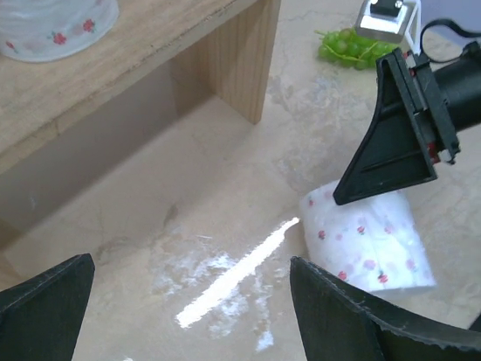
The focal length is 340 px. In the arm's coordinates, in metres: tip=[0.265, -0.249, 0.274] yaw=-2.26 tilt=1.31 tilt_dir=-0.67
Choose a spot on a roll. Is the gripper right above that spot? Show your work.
Roll: at (369, 241)
Spot straight below the gripper: (211, 334)
Offset right in the image: about 0.152 m
Offset up in the image: about 0.068 m
Image right, in the arm's axes = (cos(yaw), sin(yaw)) = (cos(-2.26), sin(-2.26)) = (-0.636, -0.772)
Image up, in the arm's axes = (-sin(yaw), cos(yaw)) = (0.772, -0.636)
Move = offset right * image right + offset up * image up = 0.152 * (-0.636, -0.772) + 0.068 * (0.772, -0.636) = (-0.044, -0.161) m
New position = tip + move = (0.265, -0.249) + (-0.044, -0.161) = (0.221, -0.410) m
Distance to move = sqrt((-0.044)^2 + (-0.161)^2) = 0.167 m
Lined up (within 0.02 m)? 0.167 >= 0.02, so no
